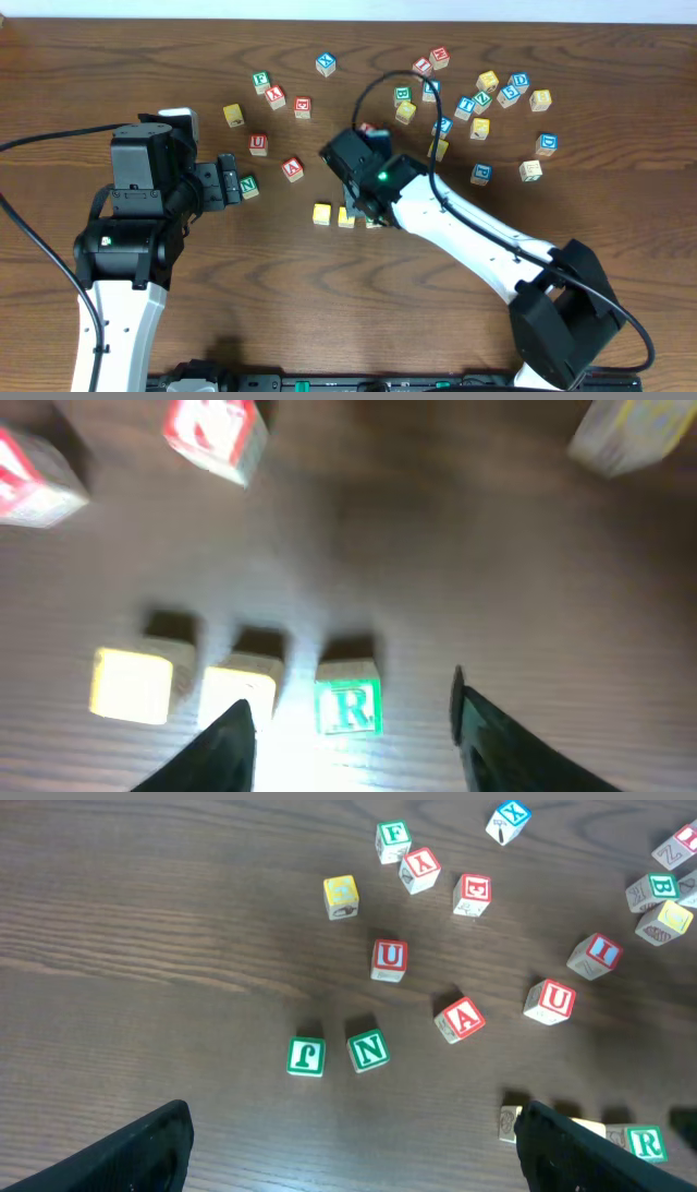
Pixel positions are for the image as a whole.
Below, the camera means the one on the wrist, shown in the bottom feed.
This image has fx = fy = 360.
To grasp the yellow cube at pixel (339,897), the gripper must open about 0.032 meters.
